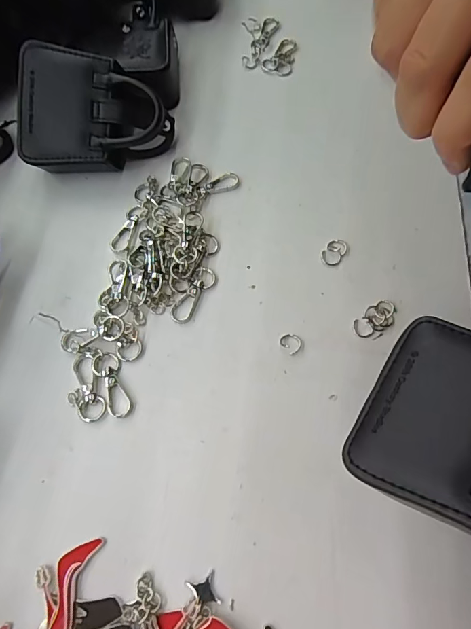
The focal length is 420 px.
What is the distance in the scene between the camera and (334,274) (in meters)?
0.263

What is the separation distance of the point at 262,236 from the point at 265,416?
0.118 meters

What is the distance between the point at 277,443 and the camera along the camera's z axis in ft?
0.739

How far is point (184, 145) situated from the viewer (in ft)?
1.034

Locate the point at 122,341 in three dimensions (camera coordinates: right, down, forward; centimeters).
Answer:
(-6.8, 1.6, 25.1)

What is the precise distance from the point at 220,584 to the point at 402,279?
0.644 feet

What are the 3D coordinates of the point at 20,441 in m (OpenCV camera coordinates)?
(-0.120, 0.071, 0.233)

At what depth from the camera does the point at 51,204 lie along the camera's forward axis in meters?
0.300

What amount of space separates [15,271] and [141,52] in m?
0.181

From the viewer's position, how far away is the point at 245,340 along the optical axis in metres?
0.250

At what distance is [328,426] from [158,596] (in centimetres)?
11.7

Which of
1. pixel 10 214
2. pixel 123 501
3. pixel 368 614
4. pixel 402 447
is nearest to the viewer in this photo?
pixel 402 447

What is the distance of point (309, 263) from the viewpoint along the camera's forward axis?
10.58 inches

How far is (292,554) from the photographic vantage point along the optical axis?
204mm

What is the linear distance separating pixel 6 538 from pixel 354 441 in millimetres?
184

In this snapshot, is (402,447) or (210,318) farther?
(210,318)

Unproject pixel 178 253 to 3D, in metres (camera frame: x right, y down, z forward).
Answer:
(-0.036, -0.039, 0.266)

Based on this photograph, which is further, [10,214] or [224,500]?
[10,214]

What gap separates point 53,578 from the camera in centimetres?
20.5

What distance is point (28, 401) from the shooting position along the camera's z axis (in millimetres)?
242

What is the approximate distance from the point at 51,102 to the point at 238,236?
0.150 m

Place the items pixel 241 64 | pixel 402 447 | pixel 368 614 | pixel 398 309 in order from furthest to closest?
1. pixel 241 64
2. pixel 398 309
3. pixel 368 614
4. pixel 402 447

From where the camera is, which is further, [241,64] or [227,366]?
[241,64]
